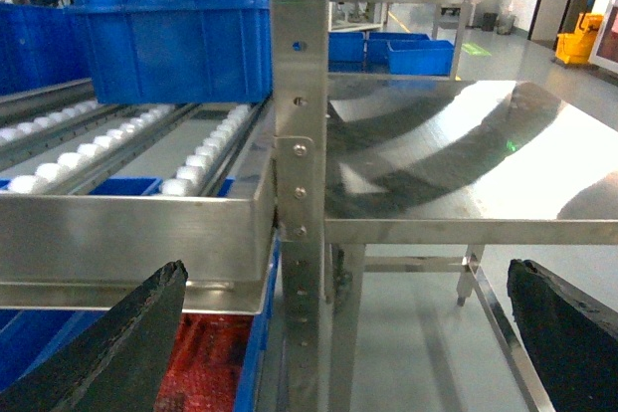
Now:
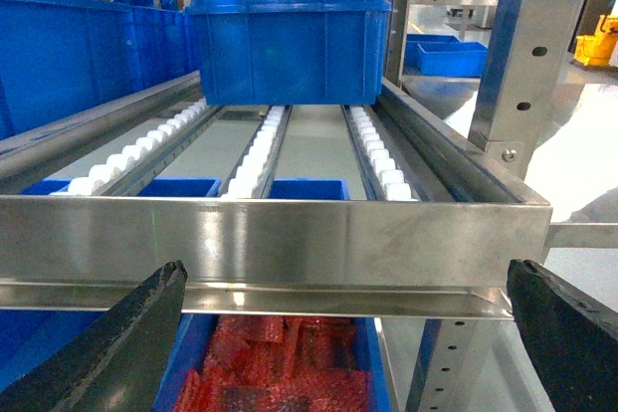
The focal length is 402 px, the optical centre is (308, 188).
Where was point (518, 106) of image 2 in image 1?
[295, 101]
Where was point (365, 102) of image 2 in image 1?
[251, 100]
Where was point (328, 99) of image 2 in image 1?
[214, 97]
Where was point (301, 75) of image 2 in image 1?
[185, 73]
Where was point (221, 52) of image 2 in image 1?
[105, 51]
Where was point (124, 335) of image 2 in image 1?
on the gripper
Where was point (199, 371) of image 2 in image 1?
hidden
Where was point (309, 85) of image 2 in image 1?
[194, 83]
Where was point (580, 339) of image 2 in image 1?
on the gripper
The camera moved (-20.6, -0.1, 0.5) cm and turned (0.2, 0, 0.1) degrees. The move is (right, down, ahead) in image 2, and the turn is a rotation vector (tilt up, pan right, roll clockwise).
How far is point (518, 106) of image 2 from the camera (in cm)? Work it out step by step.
Match in image 1: (295, 101)
Lens distortion: small
Without the rotation = (295, 101) rotated by (-0.2, 0, -0.1) degrees = (295, 102)
Parallax in x = 295 - 518 = -223 px
Pixels from centre = 295 - 308 = -13 px
Depth = (focal length · move right - pixels from centre · move ahead) / parallax = (402 · (-20.6) - (-13) · 0.5) / (-223) = (-8281.2 - (-6.5)) / (-223) = -8274.7 / (-223) = 37.1 cm
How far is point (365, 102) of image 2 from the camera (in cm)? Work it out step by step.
Match in image 1: (251, 100)
Lens distortion: small
Without the rotation = (251, 100) rotated by (-0.2, 0, -0.1) degrees = (251, 102)
Parallax in x = 251 - 365 = -114 px
Pixels from centre = 251 - 308 = -57 px
Depth = (focal length · move right - pixels from centre · move ahead) / parallax = (402 · (-20.6) - (-57) · 0.5) / (-114) = (-8281.2 - (-28.5)) / (-114) = -8252.7 / (-114) = 72.4 cm
